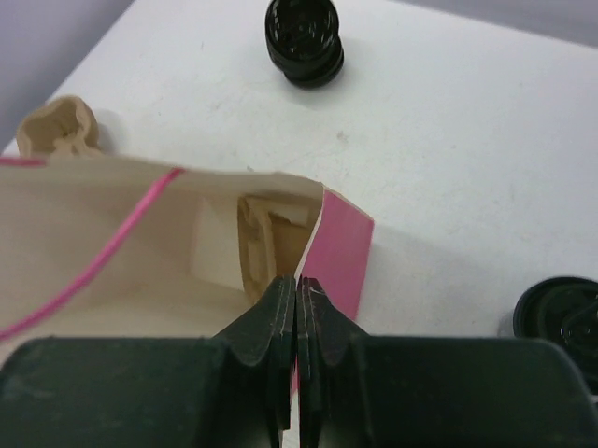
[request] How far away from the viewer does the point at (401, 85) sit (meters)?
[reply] 0.504 meters or so.
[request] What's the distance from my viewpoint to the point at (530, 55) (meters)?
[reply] 0.490 meters or so.
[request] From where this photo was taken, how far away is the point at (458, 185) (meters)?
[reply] Close to 0.437 meters.
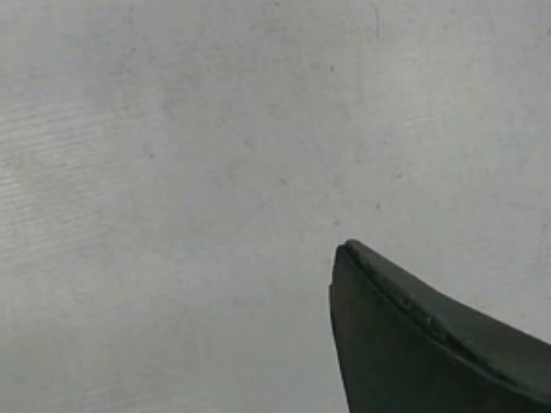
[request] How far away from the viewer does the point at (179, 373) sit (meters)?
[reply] 0.346 meters or so.
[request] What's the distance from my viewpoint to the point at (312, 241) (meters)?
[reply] 0.373 meters or so.
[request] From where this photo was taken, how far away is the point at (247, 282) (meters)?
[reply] Close to 0.360 meters.
